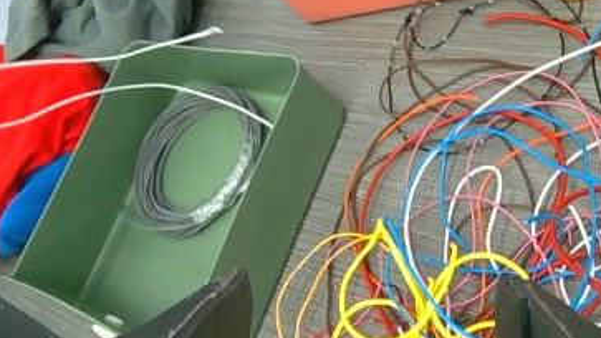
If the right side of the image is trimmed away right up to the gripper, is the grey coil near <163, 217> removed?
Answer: no
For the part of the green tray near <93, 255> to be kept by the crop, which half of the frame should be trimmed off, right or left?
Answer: right
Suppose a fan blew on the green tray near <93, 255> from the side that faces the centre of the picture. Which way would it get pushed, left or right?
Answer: left
